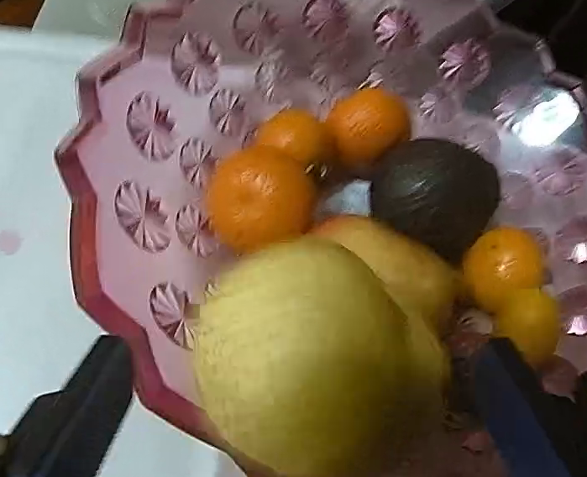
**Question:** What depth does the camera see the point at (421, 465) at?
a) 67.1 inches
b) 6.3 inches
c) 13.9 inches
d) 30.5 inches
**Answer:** b

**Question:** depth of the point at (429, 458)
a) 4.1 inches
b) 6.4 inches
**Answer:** b

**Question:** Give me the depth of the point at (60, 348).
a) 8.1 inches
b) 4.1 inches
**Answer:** a

